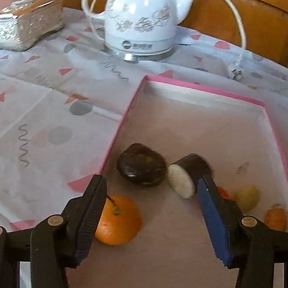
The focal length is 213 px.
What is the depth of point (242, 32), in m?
0.349
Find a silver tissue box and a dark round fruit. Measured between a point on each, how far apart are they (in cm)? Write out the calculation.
Silver tissue box: at (27, 21), depth ~ 37.8 cm
Dark round fruit: at (142, 164), depth ~ 18.5 cm
Difference across the image ~ 37.9 cm
Depth difference = 37.8 - 18.5 = 19.3 cm
Distance = sqrt(difference across the image**2 + depth difference**2) = sqrt(37.9**2 + 19.3**2) = 42.5 cm
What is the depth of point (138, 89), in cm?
27.3
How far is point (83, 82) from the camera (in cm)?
32.4
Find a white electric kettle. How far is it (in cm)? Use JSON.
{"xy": [144, 21], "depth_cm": 34.7}
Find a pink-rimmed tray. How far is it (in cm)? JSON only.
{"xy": [245, 136], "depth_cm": 26.9}
